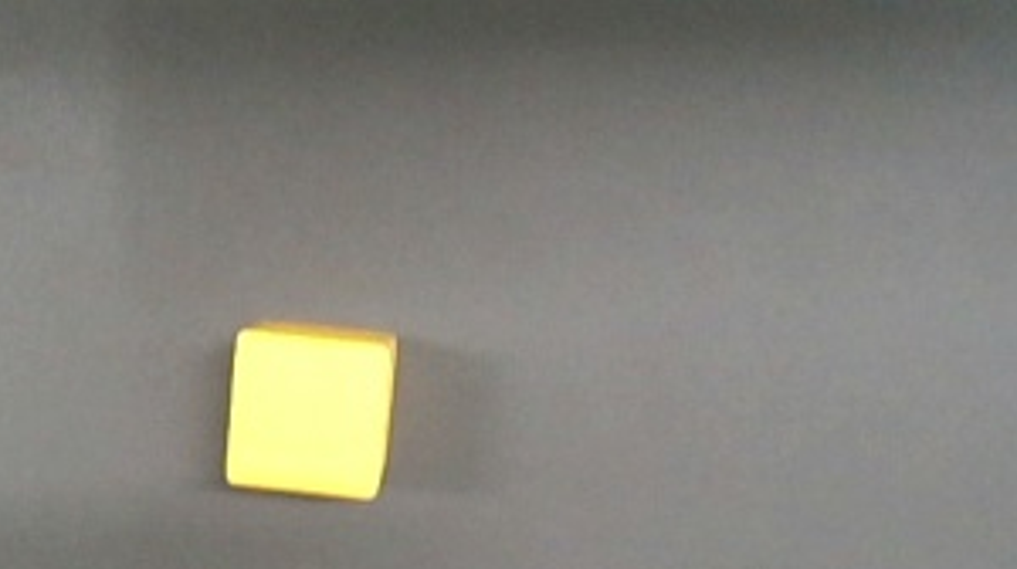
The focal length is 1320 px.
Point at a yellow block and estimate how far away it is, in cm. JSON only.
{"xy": [313, 384], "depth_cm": 42.2}
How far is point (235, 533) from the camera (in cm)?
47.9
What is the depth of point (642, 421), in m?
0.47
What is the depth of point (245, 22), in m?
0.46
